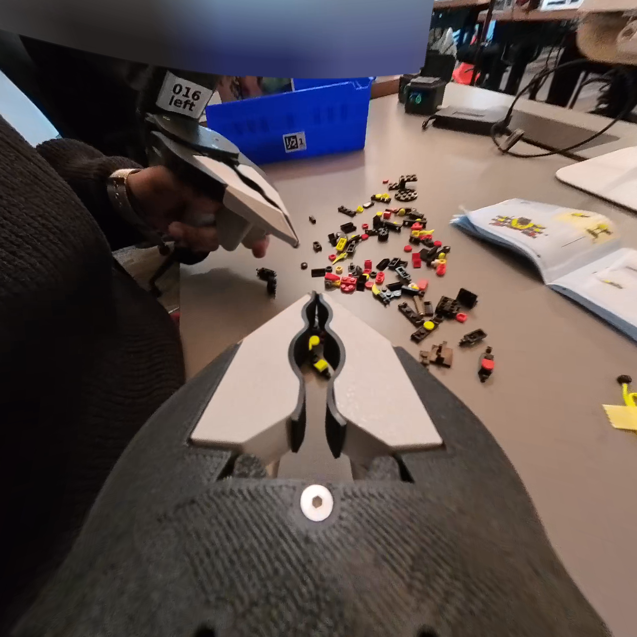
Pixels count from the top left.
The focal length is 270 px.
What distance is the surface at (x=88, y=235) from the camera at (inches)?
About 7.1 in.
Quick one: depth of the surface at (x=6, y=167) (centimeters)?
Roughly 14.5 cm.
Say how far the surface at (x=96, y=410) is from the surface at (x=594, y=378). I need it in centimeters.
Roughly 33.9 cm.
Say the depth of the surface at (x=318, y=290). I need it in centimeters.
28.2 cm.
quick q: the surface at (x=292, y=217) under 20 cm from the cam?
No
